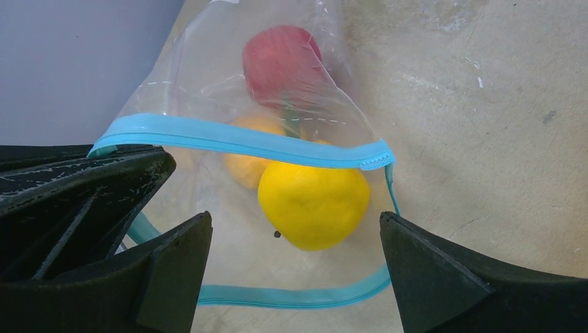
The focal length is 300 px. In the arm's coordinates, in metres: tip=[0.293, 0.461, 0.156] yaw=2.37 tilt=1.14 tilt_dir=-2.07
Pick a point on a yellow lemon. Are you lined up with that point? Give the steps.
Yellow lemon: at (313, 198)
Where the gripper would land if lowered vertically: (340, 229)
Offset right in the image ~ -0.010 m
Offset up in the image ~ 0.019 m
Image right, in the arm's axes = (cos(yaw), sin(yaw)) = (cos(2.37), sin(2.37)) = (-0.717, 0.697)
Image up, in the arm's axes = (-sin(yaw), cos(yaw)) = (-0.697, -0.717)
Move = offset right * image right + offset up * image up = -0.010 * (-0.717, 0.697) + 0.019 * (-0.697, -0.717) = (-0.006, -0.021) m
Goal = tip + move = (0.293, 0.461) + (-0.006, -0.021) = (0.287, 0.440) m
Distance to move = sqrt((-0.006)**2 + (-0.021)**2) = 0.022 m
Lined up (within 0.02 m)? 0.022 >= 0.02, so no
